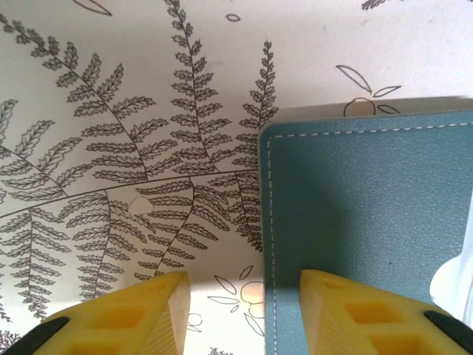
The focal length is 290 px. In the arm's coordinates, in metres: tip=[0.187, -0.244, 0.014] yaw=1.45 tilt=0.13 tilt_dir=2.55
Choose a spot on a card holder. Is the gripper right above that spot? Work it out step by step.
Card holder: at (369, 206)
Spot straight below the gripper: (243, 277)
Offset right in the picture ~ 0.038 m
Offset up in the picture ~ 0.027 m
Picture right, in the arm's axes = (cos(yaw), sin(yaw)) = (cos(1.45), sin(1.45)) = (0.121, 0.993)
Picture up, in the arm's axes = (-sin(yaw), cos(yaw)) = (-0.993, 0.121)
Move = offset right * picture right + offset up * picture up = 0.038 * (0.121, 0.993) + 0.027 * (-0.993, 0.121) = (-0.022, 0.041) m
New position = tip + move = (0.187, -0.244) + (-0.022, 0.041) = (0.165, -0.203) m
Distance to move = sqrt((-0.022)**2 + 0.041**2) = 0.047 m
Lined up (within 0.02 m)? 0.047 >= 0.02, so no
